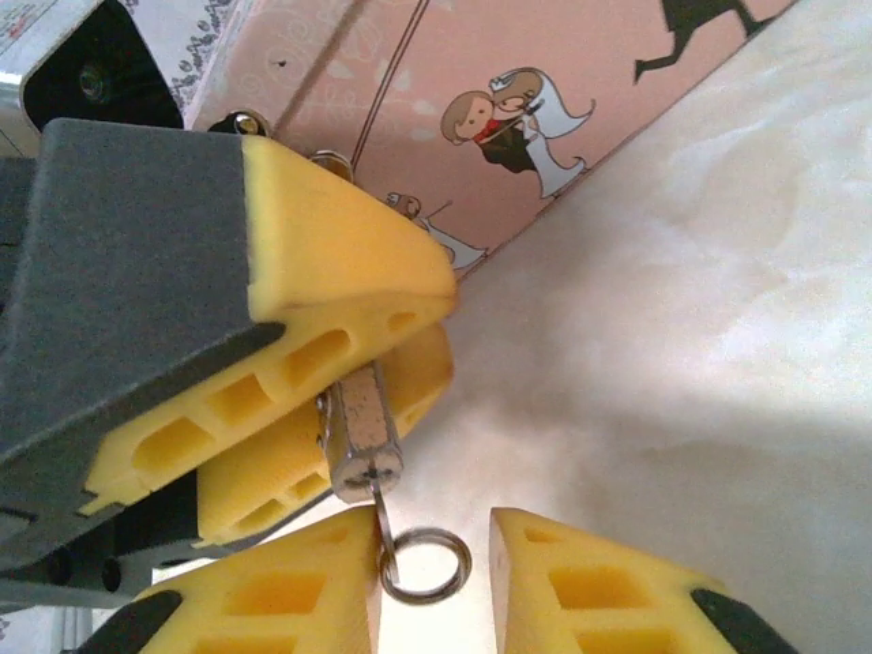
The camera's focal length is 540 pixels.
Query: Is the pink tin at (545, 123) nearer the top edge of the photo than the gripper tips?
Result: Yes
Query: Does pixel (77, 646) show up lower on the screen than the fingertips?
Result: Yes
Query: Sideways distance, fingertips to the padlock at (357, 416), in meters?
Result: Left: 0.013 meters
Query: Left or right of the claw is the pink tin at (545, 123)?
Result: Right
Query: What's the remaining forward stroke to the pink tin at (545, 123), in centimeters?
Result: 6.1 centimeters
